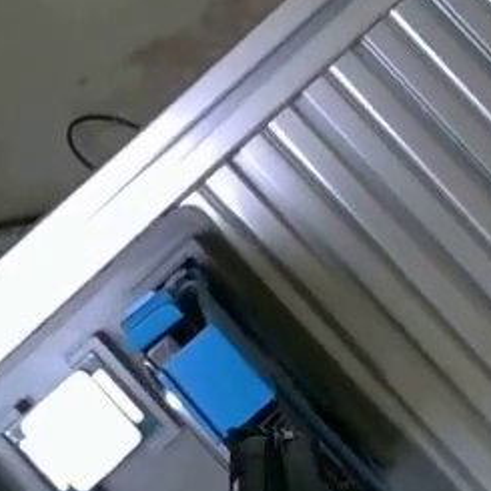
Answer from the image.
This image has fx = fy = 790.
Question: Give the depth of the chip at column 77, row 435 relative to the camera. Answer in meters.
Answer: 0.341 meters.

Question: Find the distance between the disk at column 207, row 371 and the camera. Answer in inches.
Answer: 8.2 inches.

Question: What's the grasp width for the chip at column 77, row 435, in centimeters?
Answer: 4.9 centimeters.

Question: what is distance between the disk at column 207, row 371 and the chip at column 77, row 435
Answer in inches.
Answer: 6.2 inches.

